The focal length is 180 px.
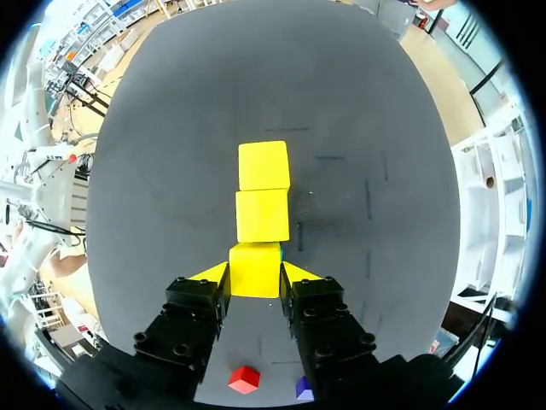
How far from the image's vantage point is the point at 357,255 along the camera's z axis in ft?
0.57

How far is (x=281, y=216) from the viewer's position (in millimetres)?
102

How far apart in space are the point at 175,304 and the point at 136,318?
0.829ft

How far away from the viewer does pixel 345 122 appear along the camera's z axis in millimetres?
194

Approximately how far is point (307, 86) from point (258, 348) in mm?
350

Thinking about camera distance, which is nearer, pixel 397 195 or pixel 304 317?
pixel 304 317

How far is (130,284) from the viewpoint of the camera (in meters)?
0.20

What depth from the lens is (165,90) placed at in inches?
9.08

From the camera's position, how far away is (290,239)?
7.29 inches

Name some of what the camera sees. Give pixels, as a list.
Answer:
- purple cube (304, 388)
- red cube (245, 377)

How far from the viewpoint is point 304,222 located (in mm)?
186

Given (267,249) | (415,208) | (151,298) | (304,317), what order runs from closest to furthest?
(304,317) < (267,249) < (415,208) < (151,298)

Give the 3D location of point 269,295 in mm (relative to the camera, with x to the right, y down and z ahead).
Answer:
(4, 57, 96)

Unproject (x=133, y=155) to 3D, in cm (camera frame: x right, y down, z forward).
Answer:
(-19.7, -6.6, 22.0)

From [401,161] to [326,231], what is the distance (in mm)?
141

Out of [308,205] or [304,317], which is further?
[308,205]

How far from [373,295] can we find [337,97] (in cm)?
25.7

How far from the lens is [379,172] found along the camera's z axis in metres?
0.18
